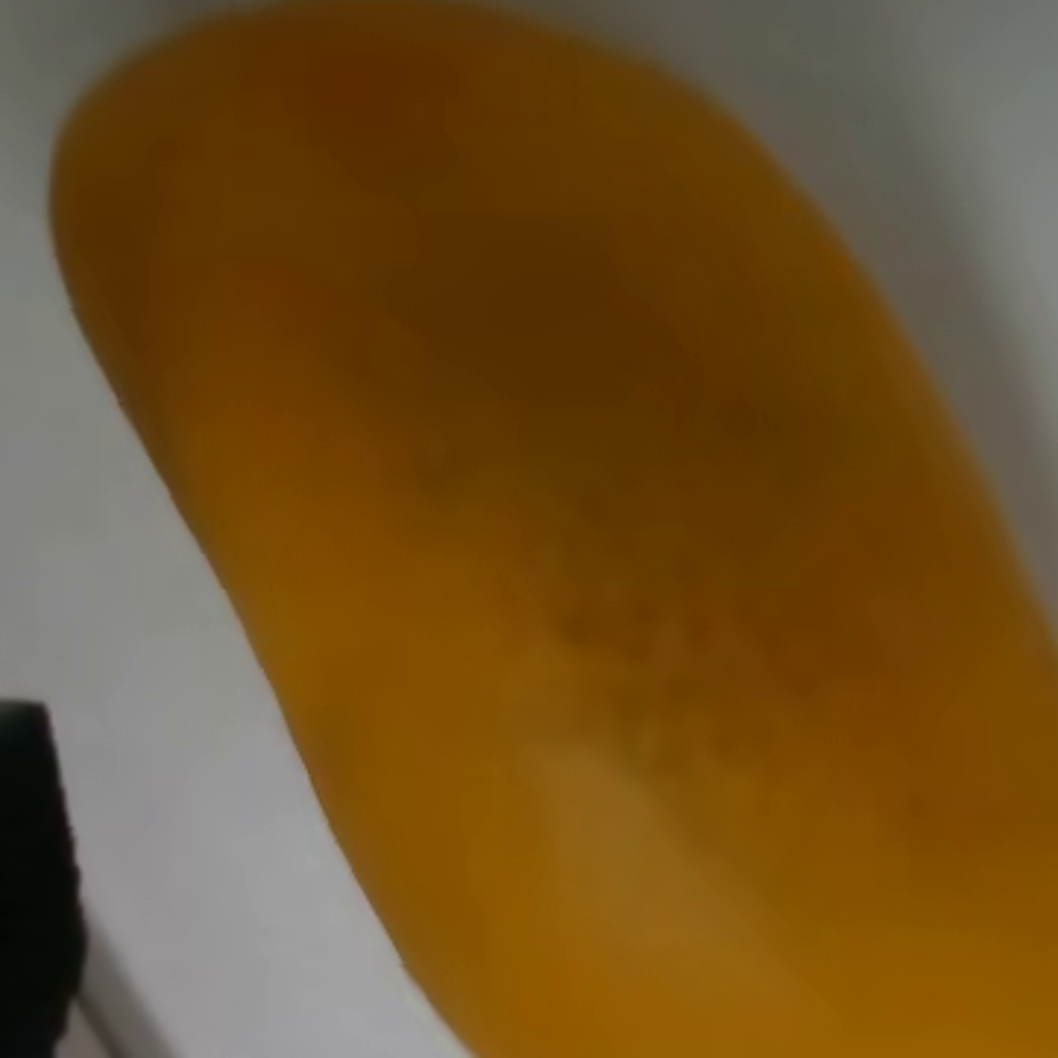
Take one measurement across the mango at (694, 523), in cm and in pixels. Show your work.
Real size ≈ 5.8 cm
Endpoints: (290, 726), (940, 401)
Size in pixels = √((940 - 290)² + (726 - 401)²) = 727 px
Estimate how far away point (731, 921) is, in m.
0.131
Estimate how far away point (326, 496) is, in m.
0.128
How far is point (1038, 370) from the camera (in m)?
0.182
